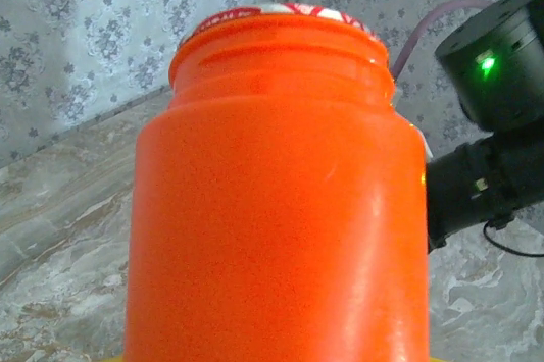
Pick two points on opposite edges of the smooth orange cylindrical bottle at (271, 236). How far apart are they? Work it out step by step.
Real size ≈ 4.8 cm
Edges: (132, 236), (426, 236)
Size in the image = 426 - 132 = 294 px
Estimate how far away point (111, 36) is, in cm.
47.2
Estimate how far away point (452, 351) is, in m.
0.44
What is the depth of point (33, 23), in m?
0.39
